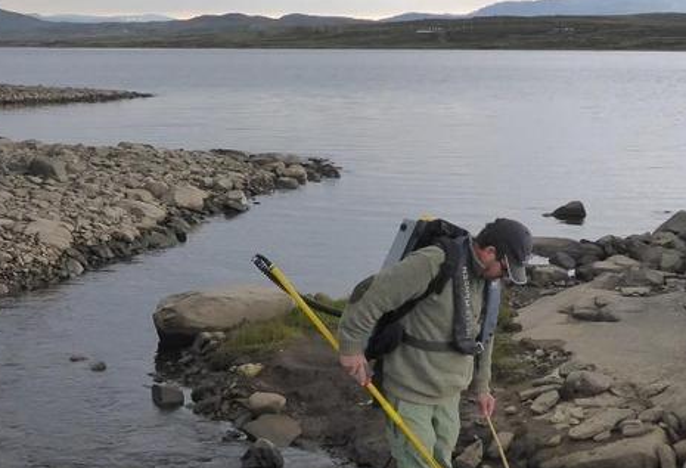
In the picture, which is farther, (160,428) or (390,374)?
(160,428)

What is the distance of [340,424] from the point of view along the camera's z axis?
15040mm

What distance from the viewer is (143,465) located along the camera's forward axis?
13.9 m

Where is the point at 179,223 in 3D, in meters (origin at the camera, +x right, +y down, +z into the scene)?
(-4.42, -0.25, 32.10)

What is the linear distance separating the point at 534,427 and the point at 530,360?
2233 millimetres

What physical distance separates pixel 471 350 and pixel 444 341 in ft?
0.73

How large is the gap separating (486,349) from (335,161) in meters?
40.6

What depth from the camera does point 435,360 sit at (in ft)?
30.0

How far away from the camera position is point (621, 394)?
46.6 ft

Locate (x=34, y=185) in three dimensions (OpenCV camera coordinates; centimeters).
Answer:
(-777, -118, 3035)

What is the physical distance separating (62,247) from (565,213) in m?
15.4

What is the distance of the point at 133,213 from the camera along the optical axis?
31.1m

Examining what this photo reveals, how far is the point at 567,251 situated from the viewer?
26311 mm

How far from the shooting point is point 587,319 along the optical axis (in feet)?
57.1

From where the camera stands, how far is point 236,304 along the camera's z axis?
19215 millimetres

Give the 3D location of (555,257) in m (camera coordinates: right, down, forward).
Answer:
(4.78, 0.52, 25.68)

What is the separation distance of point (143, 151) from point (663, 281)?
25.9 meters

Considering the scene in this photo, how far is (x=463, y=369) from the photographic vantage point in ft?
30.5

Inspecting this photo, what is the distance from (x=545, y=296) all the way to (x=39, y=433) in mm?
9587
